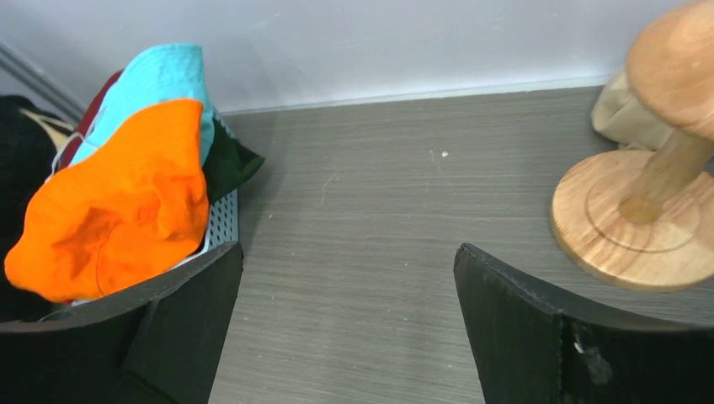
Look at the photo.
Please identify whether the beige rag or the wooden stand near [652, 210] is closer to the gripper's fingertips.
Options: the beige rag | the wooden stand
the wooden stand
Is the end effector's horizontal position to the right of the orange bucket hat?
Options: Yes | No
Yes
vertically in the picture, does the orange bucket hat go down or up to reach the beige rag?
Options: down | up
up
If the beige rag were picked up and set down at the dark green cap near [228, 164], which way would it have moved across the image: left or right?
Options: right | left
left
